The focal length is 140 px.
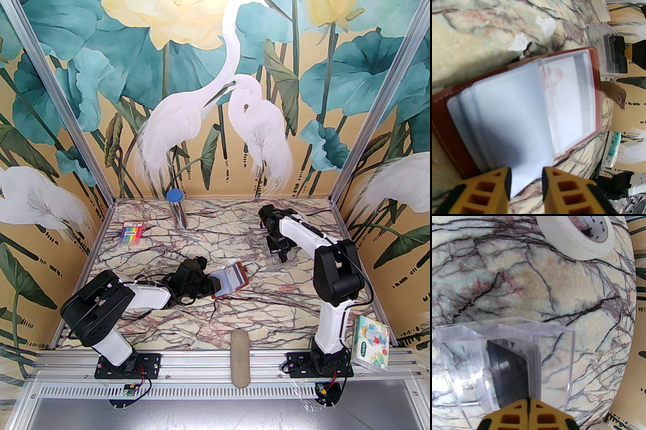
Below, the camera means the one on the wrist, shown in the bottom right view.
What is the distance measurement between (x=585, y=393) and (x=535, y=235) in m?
0.274

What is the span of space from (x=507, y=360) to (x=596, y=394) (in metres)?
0.244

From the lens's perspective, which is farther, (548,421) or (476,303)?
(476,303)

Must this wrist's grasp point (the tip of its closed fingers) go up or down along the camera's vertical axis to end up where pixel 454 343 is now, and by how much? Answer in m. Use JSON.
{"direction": "up", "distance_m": 0.029}

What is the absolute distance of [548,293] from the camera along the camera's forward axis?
16.2 centimetres

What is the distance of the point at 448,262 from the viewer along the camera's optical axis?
4.20 inches

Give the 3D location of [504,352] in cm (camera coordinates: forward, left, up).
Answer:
(11.0, 2.8, -2.4)

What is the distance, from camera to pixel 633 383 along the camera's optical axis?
320 mm

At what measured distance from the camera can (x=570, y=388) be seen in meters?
0.209

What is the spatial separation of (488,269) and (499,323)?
5.7 cm

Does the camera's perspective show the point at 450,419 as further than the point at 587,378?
No

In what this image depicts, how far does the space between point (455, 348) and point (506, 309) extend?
0.069 metres

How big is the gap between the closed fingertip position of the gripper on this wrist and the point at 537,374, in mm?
15

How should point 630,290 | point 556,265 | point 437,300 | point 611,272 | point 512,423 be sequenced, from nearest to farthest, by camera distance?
point 512,423 → point 437,300 → point 556,265 → point 611,272 → point 630,290

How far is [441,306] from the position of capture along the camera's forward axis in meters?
0.112

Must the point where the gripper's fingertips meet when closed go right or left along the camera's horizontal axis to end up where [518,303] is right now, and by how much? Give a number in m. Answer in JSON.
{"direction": "left", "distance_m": 0.018}

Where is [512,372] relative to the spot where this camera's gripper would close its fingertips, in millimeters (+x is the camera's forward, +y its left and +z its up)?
(15, 17, 11)

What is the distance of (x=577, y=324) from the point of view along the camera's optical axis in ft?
0.620

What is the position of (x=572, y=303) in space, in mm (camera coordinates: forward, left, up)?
(179, -44, 25)

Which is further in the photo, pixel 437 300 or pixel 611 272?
pixel 611 272

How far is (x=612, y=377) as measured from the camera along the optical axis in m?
0.270

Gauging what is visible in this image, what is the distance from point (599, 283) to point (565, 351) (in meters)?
0.117

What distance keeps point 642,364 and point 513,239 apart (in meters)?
0.426

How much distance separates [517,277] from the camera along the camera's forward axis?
0.142 metres

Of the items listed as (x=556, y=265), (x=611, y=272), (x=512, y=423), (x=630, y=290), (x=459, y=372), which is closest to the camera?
(x=512, y=423)

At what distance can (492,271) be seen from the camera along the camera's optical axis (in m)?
0.129

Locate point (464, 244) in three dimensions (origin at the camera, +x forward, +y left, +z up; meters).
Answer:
(0.110, 0.074, 0.081)
